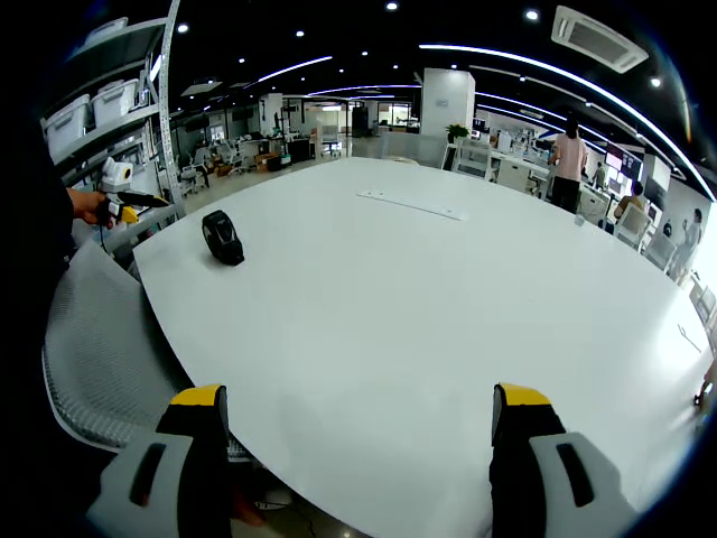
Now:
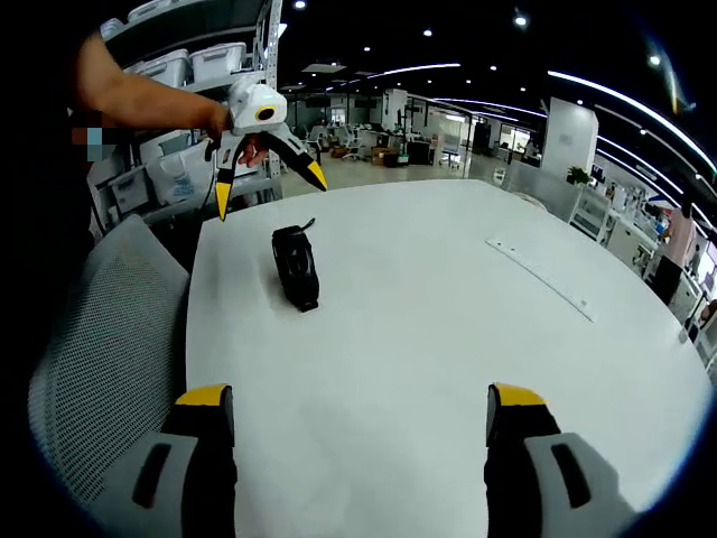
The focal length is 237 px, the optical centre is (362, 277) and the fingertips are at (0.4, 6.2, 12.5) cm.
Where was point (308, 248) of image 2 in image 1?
[230, 222]
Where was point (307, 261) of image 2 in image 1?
[231, 230]
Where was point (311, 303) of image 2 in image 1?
[240, 257]
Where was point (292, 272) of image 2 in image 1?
[223, 239]
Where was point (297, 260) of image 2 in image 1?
[225, 228]
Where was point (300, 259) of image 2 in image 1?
[227, 227]
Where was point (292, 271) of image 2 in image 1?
[223, 238]
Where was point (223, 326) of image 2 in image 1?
[180, 298]
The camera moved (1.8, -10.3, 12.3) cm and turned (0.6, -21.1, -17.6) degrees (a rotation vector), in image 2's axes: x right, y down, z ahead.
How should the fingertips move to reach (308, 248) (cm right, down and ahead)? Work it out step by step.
Same point in image 1: (230, 222)
Lens distortion: too large to triangulate
Estimated depth: about 28.8 cm
Right of the camera: about -6.7 cm
Down from the camera: about -3.7 cm
Offset = (right, down, depth) - fingertips = (-6.7, -3.7, 28.8) - (0.4, 6.2, 12.5) = (-7.1, -9.9, 16.3) cm
If I closed now, would that point be between the fingertips? no
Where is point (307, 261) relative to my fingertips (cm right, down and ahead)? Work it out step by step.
Same point in image 1: (231, 230)
Lens distortion: too large to triangulate
Estimated depth: about 28.7 cm
Right of the camera: about -6.8 cm
Down from the camera: about -2.0 cm
Offset = (right, down, depth) - fingertips = (-6.8, -2.0, 28.7) - (0.4, 6.2, 12.5) = (-7.2, -8.2, 16.2) cm
If I closed now, would that point be between the fingertips? no
